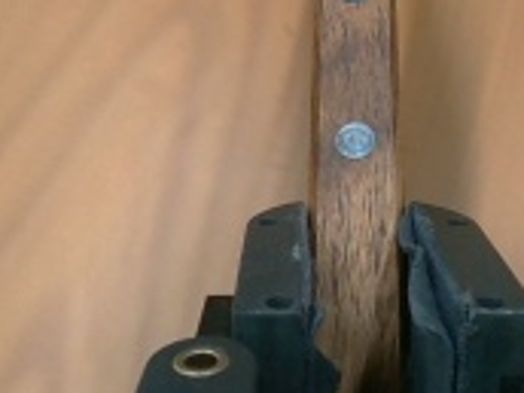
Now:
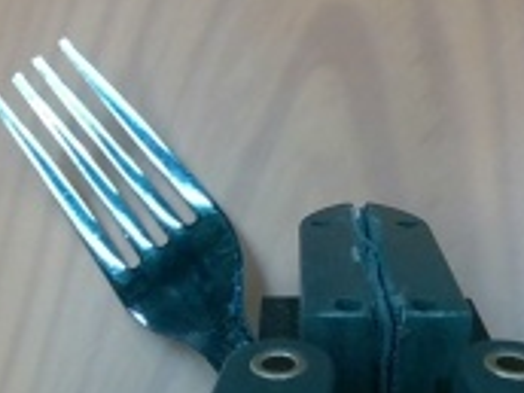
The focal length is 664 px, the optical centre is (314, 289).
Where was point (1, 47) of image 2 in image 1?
out of view
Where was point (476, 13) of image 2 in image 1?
out of view
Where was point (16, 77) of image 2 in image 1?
out of view
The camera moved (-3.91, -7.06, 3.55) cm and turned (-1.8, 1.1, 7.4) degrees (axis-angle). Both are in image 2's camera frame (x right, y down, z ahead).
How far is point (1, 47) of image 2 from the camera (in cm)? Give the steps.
Match in image 1: out of view, so can't triangulate
Estimated depth: about 14.7 cm
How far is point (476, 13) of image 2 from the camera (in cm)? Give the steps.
Match in image 1: out of view, so can't triangulate
Estimated depth: about 12.5 cm
